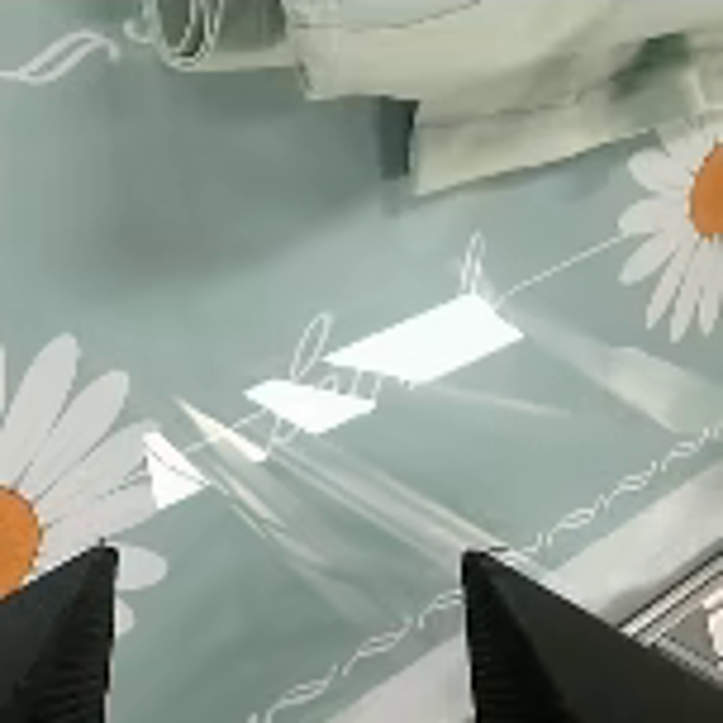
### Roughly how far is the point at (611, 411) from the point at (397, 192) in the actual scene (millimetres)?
154 mm.

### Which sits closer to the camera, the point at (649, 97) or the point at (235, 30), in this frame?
The point at (235, 30).

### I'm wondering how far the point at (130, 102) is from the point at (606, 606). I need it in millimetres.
319 mm.

